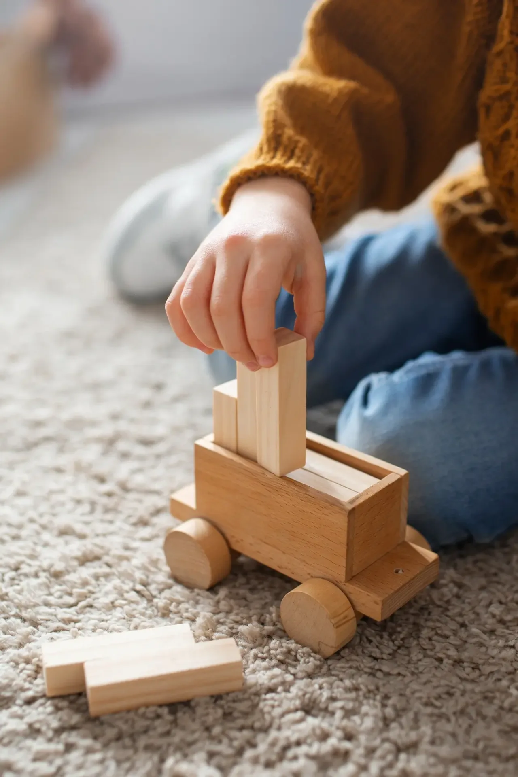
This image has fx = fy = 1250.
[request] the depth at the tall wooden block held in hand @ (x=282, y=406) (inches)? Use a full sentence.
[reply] The tall wooden block held in hand @ (x=282, y=406) appears at a camera distance of 21.8 in.
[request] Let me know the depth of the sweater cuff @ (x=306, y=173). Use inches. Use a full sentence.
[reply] From where the picture was taken, the sweater cuff @ (x=306, y=173) is about 23.7 in away.
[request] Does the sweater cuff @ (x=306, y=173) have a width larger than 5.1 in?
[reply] No.
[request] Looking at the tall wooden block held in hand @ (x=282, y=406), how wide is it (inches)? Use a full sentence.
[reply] The real width of the tall wooden block held in hand @ (x=282, y=406) is roughly 0.9 in.
